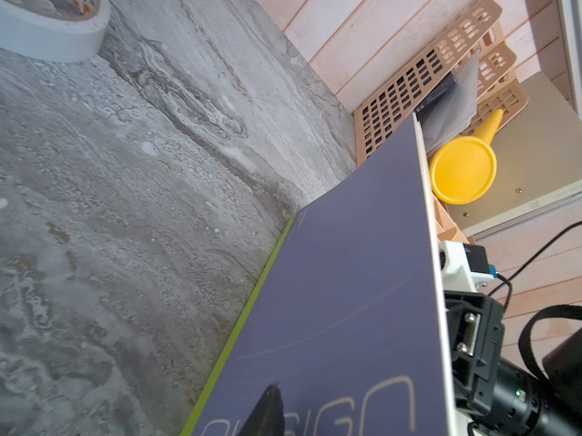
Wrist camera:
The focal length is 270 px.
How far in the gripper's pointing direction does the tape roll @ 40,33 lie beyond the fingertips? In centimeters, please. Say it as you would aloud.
Twelve centimetres
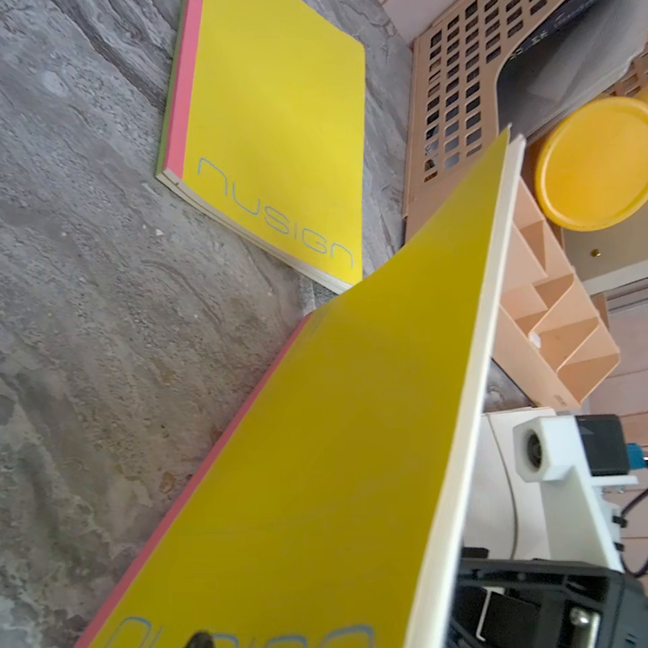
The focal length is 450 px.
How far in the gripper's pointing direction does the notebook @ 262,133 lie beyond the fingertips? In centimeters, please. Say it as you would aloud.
Twenty-five centimetres
